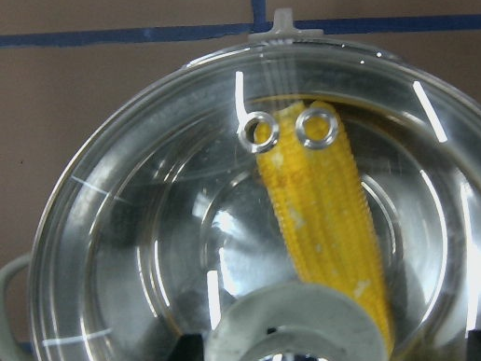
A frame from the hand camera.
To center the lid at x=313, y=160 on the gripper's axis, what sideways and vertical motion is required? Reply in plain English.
To line the gripper up with the lid at x=313, y=160 in its own frame, it should move 0.6cm to the left and 6.5cm up.
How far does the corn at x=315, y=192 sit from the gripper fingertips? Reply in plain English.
Straight-line range from the fingertips to the corn: 8.4cm.
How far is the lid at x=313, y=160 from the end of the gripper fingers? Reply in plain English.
The gap between the jaw tips and the lid at x=313, y=160 is about 9.3cm.
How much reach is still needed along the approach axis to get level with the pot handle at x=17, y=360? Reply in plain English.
The pot handle at x=17, y=360 lies ahead of the gripper tips, along the gripper axis, by 5.1cm.
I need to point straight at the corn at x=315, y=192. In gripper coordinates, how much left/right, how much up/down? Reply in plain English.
To center the corn at x=315, y=192 on the tool axis, the gripper moves 0.4cm to the left and 4.8cm up.
